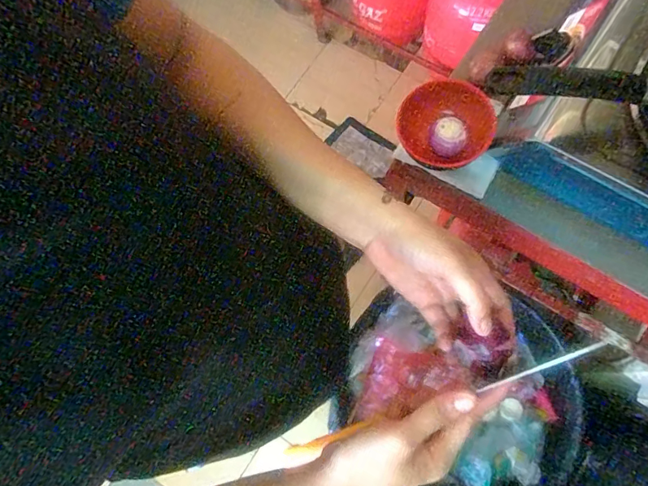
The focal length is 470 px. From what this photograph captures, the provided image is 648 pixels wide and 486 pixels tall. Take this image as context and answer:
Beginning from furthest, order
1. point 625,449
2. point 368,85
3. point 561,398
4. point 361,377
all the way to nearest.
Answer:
point 368,85, point 361,377, point 561,398, point 625,449

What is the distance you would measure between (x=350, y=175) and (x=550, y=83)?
22.5 centimetres

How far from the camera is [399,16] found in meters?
1.52

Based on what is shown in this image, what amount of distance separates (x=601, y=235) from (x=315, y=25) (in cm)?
155.0

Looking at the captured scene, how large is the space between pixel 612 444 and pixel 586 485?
0.273ft

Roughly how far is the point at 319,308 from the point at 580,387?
0.59 metres

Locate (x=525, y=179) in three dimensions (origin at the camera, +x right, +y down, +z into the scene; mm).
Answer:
(256, -81, 594)

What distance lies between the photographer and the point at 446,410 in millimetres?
342

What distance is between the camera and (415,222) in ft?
1.22

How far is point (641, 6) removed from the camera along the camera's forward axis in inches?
31.55

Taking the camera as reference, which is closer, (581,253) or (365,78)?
(581,253)

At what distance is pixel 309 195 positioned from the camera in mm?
395

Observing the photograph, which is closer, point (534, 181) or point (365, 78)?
point (534, 181)

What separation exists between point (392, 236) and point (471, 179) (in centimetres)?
29.2

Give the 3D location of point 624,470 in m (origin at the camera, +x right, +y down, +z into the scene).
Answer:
(0.496, 0.374, 0.774)

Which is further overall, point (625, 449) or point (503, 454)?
point (503, 454)

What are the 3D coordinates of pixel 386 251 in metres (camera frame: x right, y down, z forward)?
(0.052, 0.007, 0.387)

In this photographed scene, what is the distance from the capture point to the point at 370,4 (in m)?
1.56

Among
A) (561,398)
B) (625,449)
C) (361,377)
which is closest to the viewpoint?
(625,449)

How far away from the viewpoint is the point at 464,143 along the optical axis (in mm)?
585

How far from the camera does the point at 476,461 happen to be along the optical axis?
841 millimetres

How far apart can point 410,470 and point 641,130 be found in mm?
435

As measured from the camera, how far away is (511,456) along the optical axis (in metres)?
0.89
